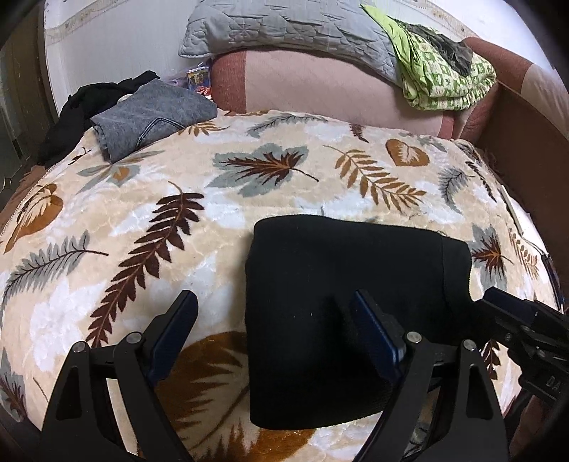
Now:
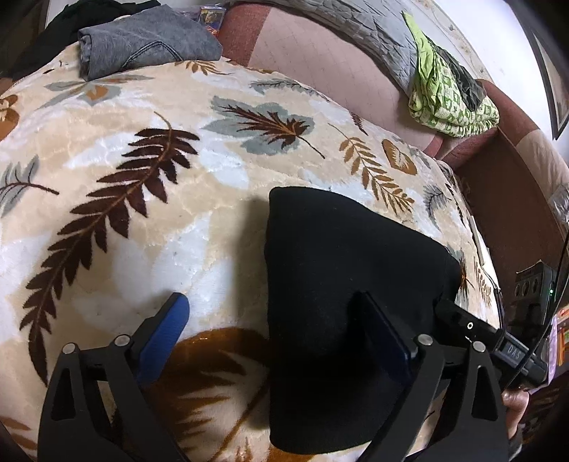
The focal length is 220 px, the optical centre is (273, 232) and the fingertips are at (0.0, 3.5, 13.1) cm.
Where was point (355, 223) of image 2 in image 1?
[320, 236]
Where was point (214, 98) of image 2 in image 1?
[215, 155]
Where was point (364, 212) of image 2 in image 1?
[333, 224]
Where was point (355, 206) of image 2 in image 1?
[323, 220]
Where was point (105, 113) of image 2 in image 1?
[131, 191]
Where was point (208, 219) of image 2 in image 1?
[214, 256]
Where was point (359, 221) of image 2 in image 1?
[327, 233]
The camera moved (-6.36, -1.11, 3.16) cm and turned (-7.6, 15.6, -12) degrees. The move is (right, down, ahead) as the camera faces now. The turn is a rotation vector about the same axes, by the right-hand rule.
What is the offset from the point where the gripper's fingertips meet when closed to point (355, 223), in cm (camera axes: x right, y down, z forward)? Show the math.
Same point in image 1: (320, 236)
Lens distortion: small
With the camera's turn undone = (320, 236) rotated by (7.6, -15.6, 12) degrees = (261, 210)
Parallax in x = 261 − 355 = -94 px
Pixels from centre = 261 − 273 = -12 px
Depth = (focal length × move right − pixels from centre × move ahead) ÷ parallax = (220 × (-6.36) − (-12) × 3.16) ÷ (-94) = (-1399.2 − (-37.92)) ÷ (-94) = -1361.28 ÷ (-94) = 14.5 cm
Right of the camera ≈ 5.7 cm
Down from the camera ≈ -0.7 cm
Offset = (right, down, depth) − fingertips = (5.7, -0.7, 14.5) − (0.0, 3.5, 13.1) = (5.7, -4.2, 1.4) cm
Between the fingers? no
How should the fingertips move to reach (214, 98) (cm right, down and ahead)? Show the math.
Same point in image 1: (215, 155)
Lens distortion: too large to triangulate
Depth by eye ≈ 23.8 cm
Right of the camera ≈ -7.6 cm
Down from the camera ≈ -17.3 cm
Offset = (right, down, depth) − fingertips = (-7.6, -17.3, 23.8) − (0.0, 3.5, 13.1) = (-7.6, -20.8, 10.7) cm
Between the fingers? no
